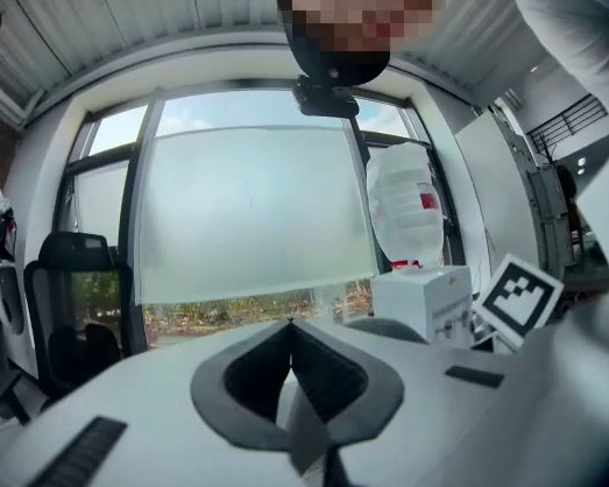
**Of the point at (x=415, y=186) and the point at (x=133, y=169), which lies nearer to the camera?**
The point at (x=415, y=186).

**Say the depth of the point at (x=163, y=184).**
Approx. 96.1 centimeters.

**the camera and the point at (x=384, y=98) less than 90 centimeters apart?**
No.

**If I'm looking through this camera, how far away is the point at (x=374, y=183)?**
Approx. 63.0 centimeters.

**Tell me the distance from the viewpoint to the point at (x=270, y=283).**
Approx. 104.3 centimeters.

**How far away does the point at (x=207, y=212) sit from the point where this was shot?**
Approx. 101.0 centimeters.

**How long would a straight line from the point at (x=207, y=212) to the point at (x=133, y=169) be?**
Approx. 68.7 centimeters.

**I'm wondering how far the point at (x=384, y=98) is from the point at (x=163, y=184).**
Approx. 226.3 centimeters.

